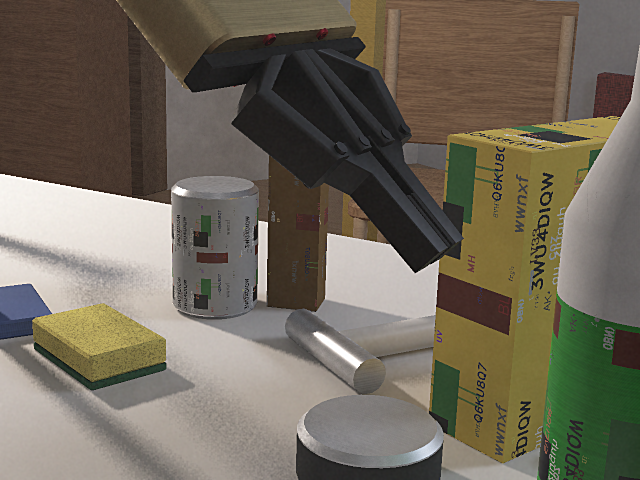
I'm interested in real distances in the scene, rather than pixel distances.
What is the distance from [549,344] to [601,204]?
0.204 metres

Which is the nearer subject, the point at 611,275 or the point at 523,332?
the point at 611,275

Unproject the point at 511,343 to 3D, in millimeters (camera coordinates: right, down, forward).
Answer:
(113, 61, 554)

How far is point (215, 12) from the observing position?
30.6cm

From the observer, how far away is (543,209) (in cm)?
54.0

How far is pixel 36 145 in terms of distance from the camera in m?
3.173

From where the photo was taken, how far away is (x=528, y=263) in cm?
54.3

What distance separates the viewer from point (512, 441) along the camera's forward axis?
575 mm

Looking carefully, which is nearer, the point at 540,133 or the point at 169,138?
the point at 540,133

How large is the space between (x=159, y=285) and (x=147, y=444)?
0.308 metres

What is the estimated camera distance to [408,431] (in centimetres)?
53.7

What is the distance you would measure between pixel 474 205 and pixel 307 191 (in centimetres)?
25.6

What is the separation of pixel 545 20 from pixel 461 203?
1.604 metres

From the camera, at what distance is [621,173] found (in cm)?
38.5

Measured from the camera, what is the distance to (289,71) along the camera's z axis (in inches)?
13.17

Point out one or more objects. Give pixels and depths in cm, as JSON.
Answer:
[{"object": "sponge", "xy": [99, 345], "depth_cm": 66.9}]

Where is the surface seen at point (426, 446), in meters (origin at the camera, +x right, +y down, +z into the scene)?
(0.059, 0.114, 0.521)

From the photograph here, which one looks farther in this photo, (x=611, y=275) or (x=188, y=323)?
(x=188, y=323)
